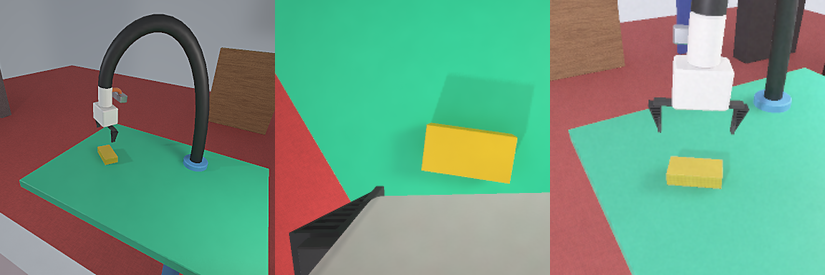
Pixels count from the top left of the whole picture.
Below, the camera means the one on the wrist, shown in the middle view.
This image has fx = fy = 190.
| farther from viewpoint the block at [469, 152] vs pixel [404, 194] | Pixel [404, 194]. |
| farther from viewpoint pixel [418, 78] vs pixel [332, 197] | Pixel [332, 197]. |
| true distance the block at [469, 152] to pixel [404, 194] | 101mm. |
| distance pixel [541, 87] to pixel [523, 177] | 103mm. |
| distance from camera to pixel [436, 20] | 202mm. |
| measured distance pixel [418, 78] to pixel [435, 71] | 22mm. |
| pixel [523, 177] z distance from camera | 202mm. |
